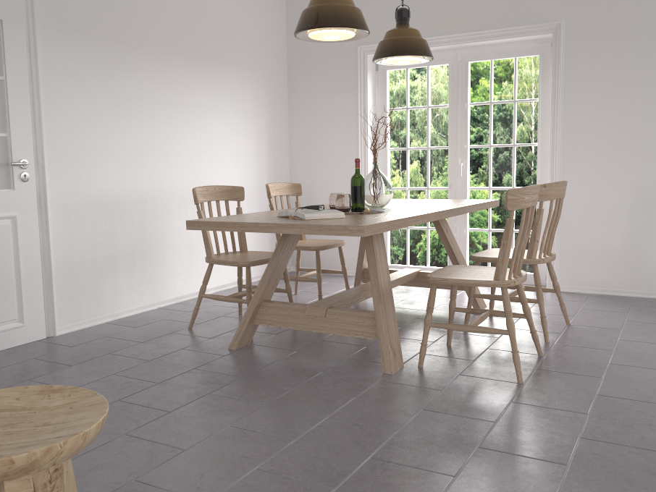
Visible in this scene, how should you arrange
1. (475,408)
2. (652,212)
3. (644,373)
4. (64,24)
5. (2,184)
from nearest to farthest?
1. (475,408)
2. (644,373)
3. (2,184)
4. (64,24)
5. (652,212)

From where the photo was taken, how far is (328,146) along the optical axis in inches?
235

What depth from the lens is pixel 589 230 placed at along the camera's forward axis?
4970mm

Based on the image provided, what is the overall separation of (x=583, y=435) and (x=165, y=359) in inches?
81.7

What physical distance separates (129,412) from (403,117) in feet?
13.0

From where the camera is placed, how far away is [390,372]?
10.2 ft

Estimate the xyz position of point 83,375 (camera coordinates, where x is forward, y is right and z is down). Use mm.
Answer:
(3163, -1211, 640)

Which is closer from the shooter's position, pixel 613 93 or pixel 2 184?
pixel 2 184

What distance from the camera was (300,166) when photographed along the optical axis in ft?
20.2

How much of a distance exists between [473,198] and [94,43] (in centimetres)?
327

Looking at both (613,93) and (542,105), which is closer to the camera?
(613,93)

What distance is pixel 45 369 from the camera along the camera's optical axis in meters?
3.26

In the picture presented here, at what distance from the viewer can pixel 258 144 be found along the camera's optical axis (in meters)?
5.74

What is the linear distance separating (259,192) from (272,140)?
53cm

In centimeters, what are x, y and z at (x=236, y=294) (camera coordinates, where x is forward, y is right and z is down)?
(400, -57, 31)

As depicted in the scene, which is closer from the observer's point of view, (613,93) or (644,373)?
(644,373)

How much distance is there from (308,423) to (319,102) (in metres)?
4.00

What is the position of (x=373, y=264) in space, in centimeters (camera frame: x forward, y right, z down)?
(332, 24, 10)

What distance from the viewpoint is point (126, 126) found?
4371 mm

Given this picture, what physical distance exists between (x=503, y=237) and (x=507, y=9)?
2834mm

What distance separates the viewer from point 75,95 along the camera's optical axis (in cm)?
399

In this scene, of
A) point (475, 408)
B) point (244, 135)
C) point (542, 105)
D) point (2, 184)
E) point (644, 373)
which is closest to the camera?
point (475, 408)

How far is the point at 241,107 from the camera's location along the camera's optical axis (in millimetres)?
5500
